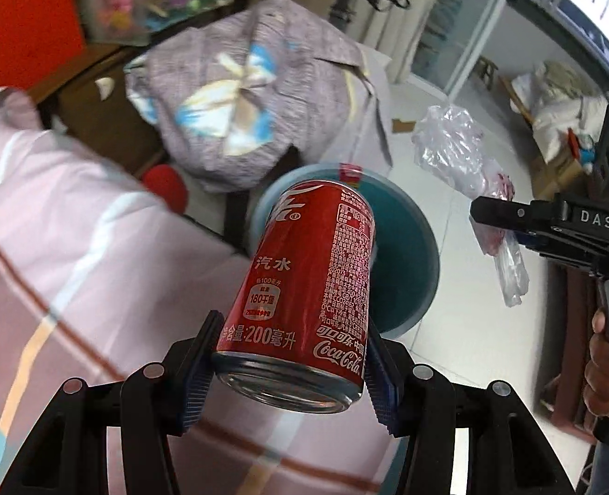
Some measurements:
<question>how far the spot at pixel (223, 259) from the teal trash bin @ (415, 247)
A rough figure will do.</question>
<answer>Around 266 millimeters, point to point.</answer>
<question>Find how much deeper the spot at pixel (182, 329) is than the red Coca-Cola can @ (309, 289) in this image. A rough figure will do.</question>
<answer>89 millimeters farther.</answer>
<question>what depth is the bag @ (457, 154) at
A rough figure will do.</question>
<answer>156 millimeters from the camera.</answer>
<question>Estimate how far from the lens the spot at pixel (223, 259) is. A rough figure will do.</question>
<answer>Somewhere near 220 millimeters.</answer>
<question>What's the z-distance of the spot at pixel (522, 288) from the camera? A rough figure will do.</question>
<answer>The spot at pixel (522, 288) sits about 163 millimeters away.</answer>
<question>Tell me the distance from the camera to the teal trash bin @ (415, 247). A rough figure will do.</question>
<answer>I'd estimate 372 millimeters.</answer>
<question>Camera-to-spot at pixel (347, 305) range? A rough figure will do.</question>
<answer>About 93 millimeters.</answer>
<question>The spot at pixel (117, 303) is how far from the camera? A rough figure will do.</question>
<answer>About 183 millimeters.</answer>
